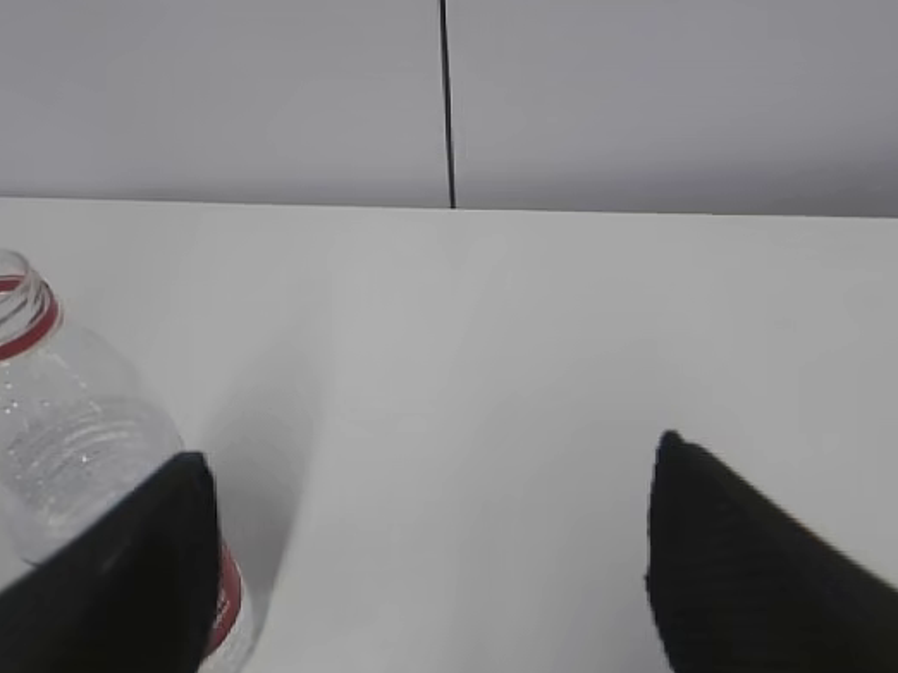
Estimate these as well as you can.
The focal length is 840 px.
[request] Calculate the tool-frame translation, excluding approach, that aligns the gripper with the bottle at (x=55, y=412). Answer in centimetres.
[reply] left 11.2 centimetres / down 5.9 centimetres
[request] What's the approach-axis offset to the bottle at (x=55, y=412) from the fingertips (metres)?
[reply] 0.127 metres
